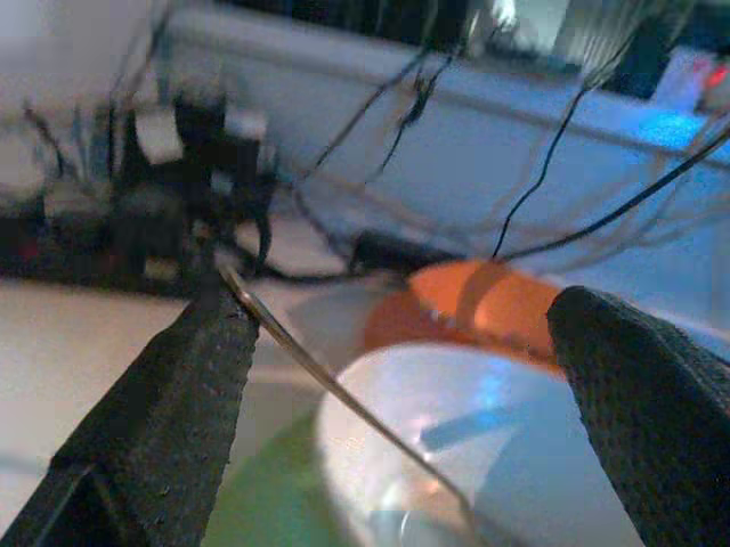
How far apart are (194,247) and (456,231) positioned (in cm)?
29.7

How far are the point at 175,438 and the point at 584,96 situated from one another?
51.1 cm

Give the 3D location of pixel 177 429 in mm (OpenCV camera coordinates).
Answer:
(-27, 21, 65)

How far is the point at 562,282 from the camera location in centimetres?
53.5

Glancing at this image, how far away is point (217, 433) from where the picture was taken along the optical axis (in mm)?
78

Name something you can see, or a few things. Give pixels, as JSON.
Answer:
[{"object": "metal spoon", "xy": [298, 353]}]

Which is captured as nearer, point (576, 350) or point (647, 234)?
point (576, 350)

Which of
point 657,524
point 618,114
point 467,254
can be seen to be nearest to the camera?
point 657,524

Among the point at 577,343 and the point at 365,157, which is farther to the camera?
the point at 365,157

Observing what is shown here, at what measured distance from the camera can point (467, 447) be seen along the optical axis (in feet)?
0.807

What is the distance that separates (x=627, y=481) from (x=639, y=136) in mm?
481

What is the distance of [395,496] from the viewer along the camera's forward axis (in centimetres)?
22.8

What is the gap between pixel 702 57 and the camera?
1.537 ft

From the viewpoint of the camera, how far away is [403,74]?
51.3 centimetres

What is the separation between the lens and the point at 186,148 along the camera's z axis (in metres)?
0.515

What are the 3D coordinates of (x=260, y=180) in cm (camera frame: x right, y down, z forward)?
(-12.9, -12.1, 56.1)

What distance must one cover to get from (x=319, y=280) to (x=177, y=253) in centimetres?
14.1

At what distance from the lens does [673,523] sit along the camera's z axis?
0.209ft
